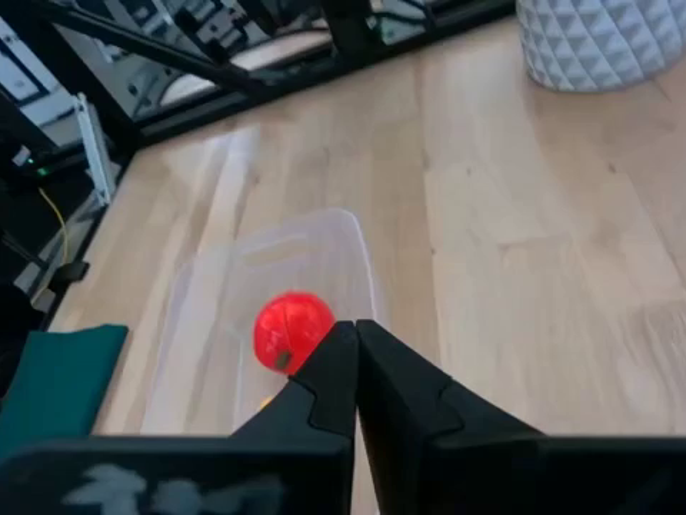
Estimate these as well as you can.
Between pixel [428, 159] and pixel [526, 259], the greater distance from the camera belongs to pixel [428, 159].
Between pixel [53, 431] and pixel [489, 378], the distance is 35.4 centimeters.
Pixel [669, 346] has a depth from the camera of 26.6 centimeters.
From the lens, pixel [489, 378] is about 28.9 centimeters away.
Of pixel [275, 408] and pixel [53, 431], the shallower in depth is pixel [275, 408].
